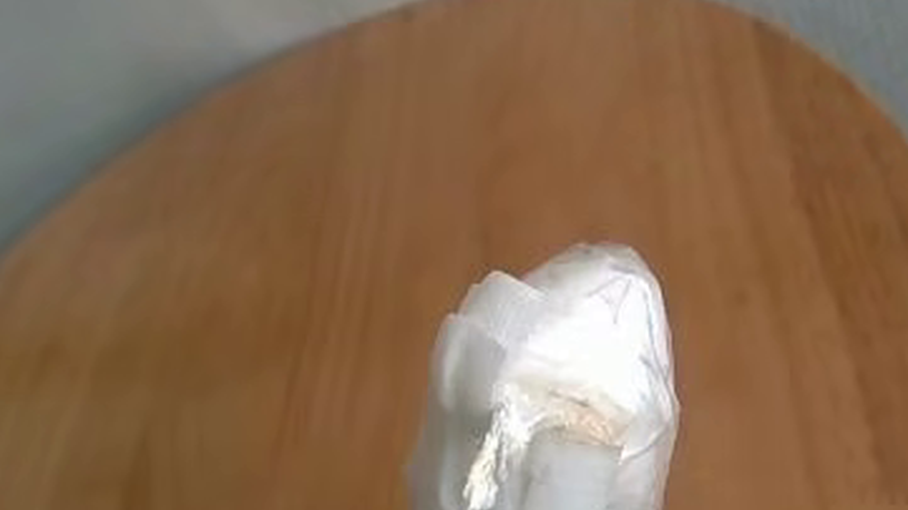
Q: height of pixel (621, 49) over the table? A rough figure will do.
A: ~0 inches.
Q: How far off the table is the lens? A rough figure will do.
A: ~9 inches.
